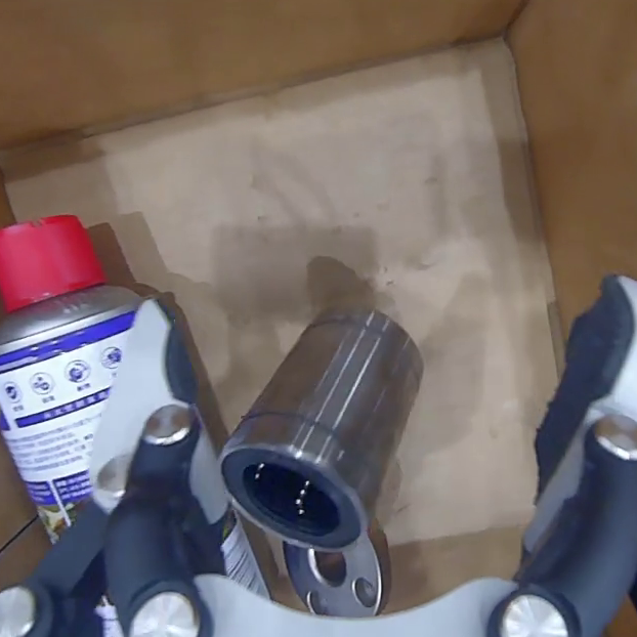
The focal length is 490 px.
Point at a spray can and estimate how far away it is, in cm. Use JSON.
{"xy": [48, 368], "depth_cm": 14.9}
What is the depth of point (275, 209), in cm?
20.2
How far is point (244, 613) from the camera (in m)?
0.066
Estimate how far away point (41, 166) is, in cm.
20.0
